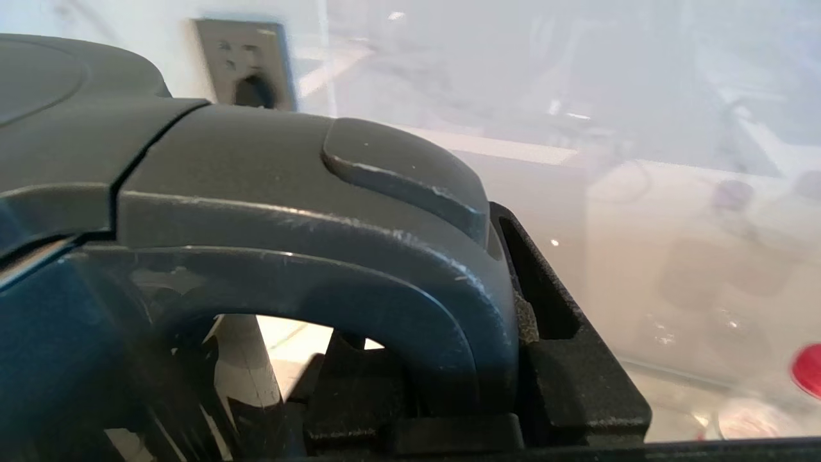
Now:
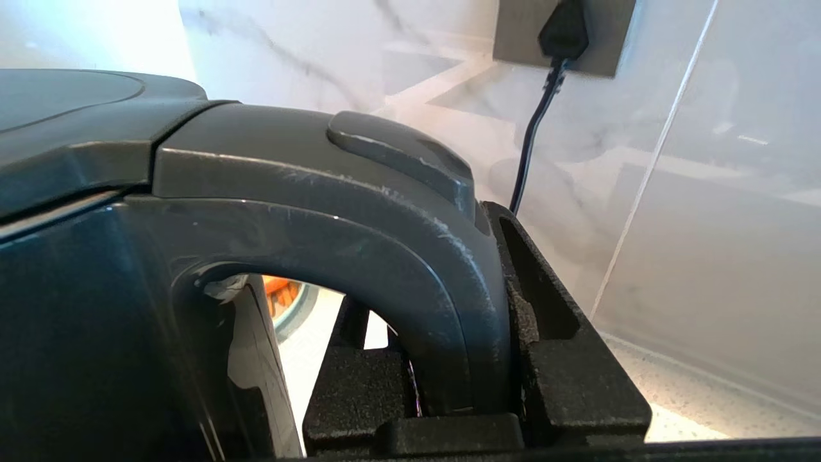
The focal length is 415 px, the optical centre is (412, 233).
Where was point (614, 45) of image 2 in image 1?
[267, 92]
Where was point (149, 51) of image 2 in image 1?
out of view
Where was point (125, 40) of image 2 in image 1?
out of view
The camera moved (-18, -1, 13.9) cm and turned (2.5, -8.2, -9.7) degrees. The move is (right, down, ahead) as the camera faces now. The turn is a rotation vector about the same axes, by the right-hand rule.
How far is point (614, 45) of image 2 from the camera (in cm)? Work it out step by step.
In image 1: (267, 92)
Lens distortion: small
Without the rotation = (267, 92) rotated by (-2.5, 8.2, 9.7) degrees = (355, 100)
Shift in x = 355 − 614 = -259 px
Pixels from centre = 355 − 412 = -57 px
Depth = (focal length × move right − pixels from centre × move ahead) / shift = (415 × (-18) − (-57) × 13.9) / (-259) = (-7470 − (-792.3)) / (-259) = -6677.7 / (-259) = 25.8 cm
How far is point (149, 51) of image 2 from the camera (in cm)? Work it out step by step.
In image 1: out of view, so can't triangulate
Depth ≈ 41.9 cm
